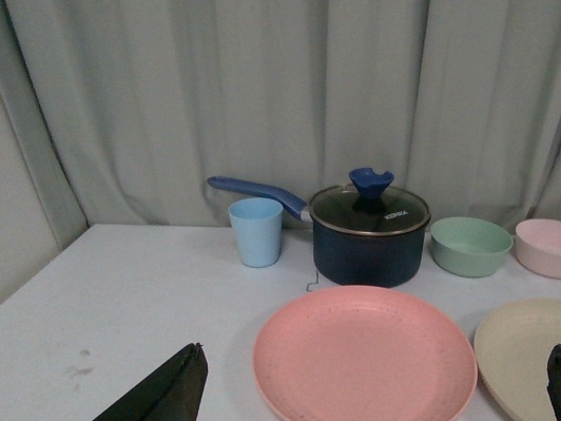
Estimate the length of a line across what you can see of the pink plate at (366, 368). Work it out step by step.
Actual size ≈ 22.1 cm
Edge pixels: (254, 368), (476, 368)
Apparent size = 476 - 254 = 222 px
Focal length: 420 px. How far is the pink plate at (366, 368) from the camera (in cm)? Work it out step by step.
Distance from the camera = focal length × actual size / apparent size = 420 × 22.1 / 222 = 41.8 cm
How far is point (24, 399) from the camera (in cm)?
41.0
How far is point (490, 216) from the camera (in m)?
0.697
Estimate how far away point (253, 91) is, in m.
0.571
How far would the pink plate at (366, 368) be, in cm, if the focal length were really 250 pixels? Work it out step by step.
Distance from the camera = focal length × actual size / apparent size = 250 × 22.1 / 222 = 24.9 cm
